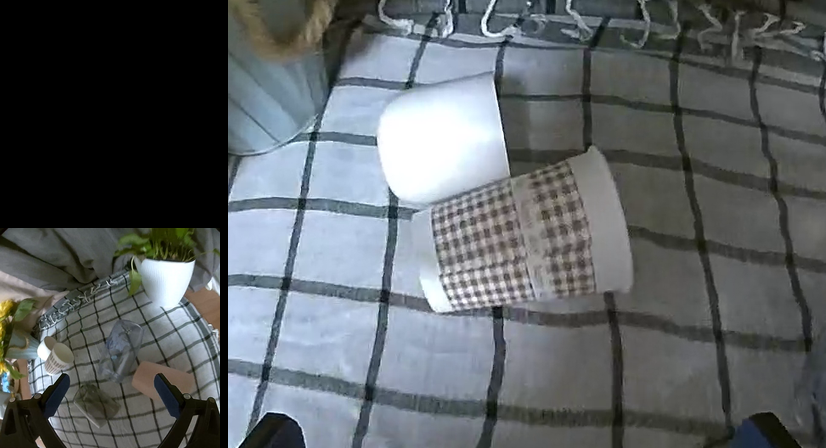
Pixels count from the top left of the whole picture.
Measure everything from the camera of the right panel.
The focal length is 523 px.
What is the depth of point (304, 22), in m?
0.254
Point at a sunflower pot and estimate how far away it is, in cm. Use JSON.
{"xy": [228, 67], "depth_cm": 23.7}
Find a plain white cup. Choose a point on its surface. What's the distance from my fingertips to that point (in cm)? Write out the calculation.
Where the fingertips would meet: pixel (517, 404), depth ≈ 13.1 cm
Plain white cup: pixel (445, 147), depth ≈ 25.0 cm
Forward = object depth − fingertip depth = 25.0 − 13.1 = 11.9 cm
Right of the fingertips ≈ -3.6 cm
Down from the fingertips ≈ -9.4 cm
Straight-line distance = √(forward² + right² + down²) = √(11.9² + (-3.6)² + (-9.4)²) = 15.6 cm
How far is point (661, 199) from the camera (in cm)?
30.0
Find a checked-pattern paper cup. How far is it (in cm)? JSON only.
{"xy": [525, 237], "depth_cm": 22.6}
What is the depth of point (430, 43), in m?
0.362
